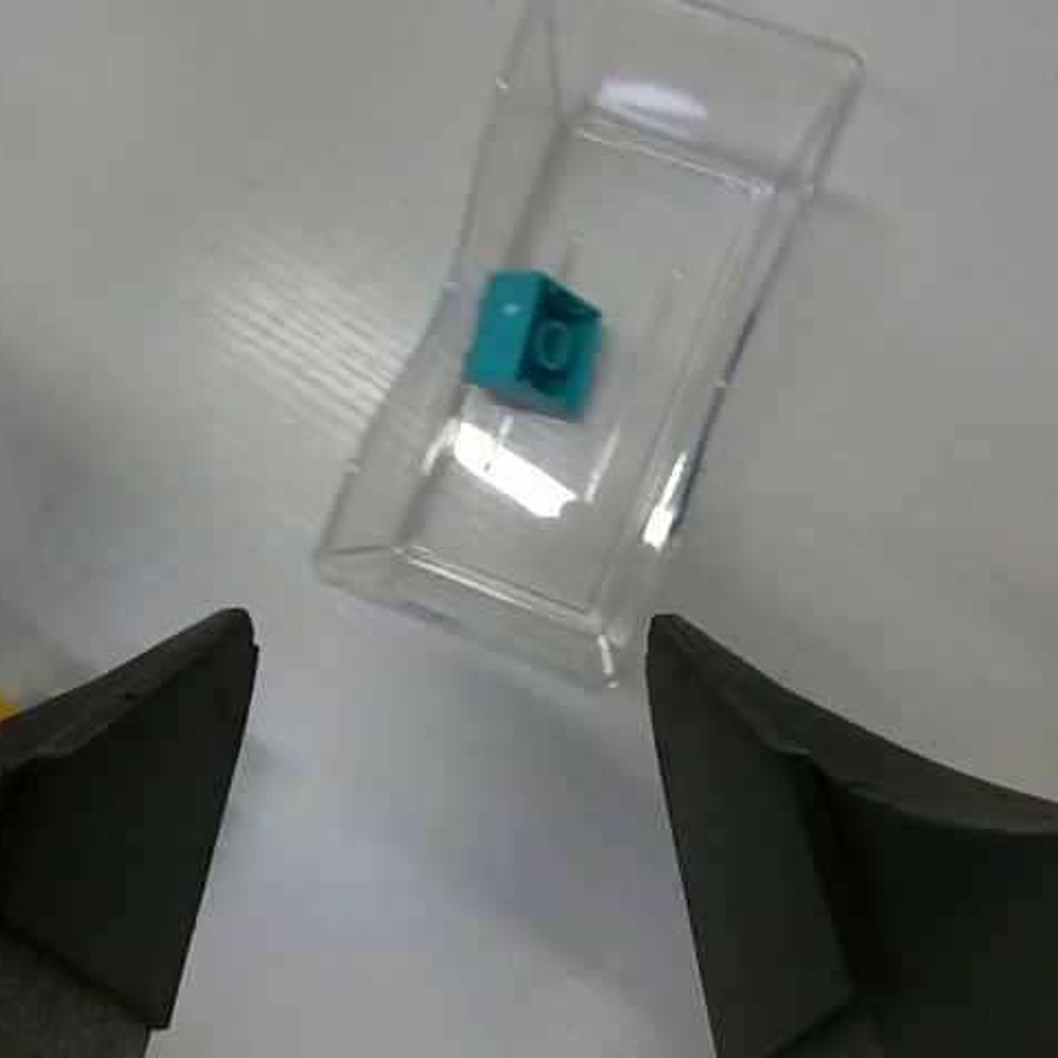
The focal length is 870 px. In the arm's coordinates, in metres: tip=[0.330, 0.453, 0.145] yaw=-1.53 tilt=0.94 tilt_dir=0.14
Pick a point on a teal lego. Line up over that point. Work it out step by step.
Teal lego: at (532, 353)
Going straight down, the gripper lands at: (517, 607)
Gap right in the image ≈ 0.008 m
Gap up in the image ≈ 0.071 m
Image right, in the arm's axes = (cos(yaw), sin(yaw)) = (cos(-1.53), sin(-1.53)) = (0.041, -0.999)
Image up, in the arm's axes = (-sin(yaw), cos(yaw)) = (0.999, 0.041)
Move = gap right * image right + gap up * image up = 0.008 * (0.041, -0.999) + 0.071 * (0.999, 0.041) = (0.071, -0.005) m
Goal = tip + move = (0.330, 0.453) + (0.071, -0.005) = (0.401, 0.448) m
Distance to move = sqrt(0.071^2 + (-0.005)^2) = 0.071 m
Lined up already (within 0.02 m)? 0.071 >= 0.02, so no
